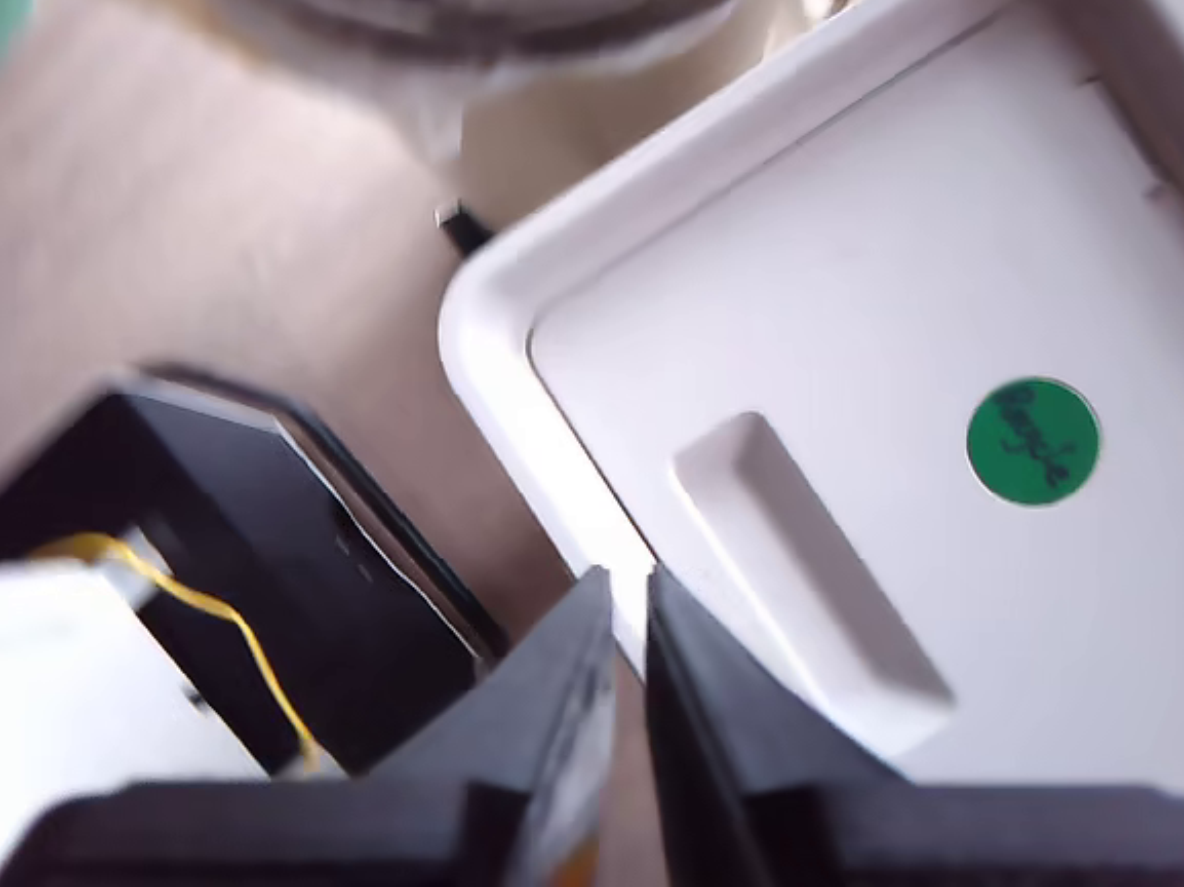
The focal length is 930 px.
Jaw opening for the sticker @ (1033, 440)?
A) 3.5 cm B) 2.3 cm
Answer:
A)
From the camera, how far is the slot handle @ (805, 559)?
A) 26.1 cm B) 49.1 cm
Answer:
A)
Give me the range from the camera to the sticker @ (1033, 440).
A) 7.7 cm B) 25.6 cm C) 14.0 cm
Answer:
B)
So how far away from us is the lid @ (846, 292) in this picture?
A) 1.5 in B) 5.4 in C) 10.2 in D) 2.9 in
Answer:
C)
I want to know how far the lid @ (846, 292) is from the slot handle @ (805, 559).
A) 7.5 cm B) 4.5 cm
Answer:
A)
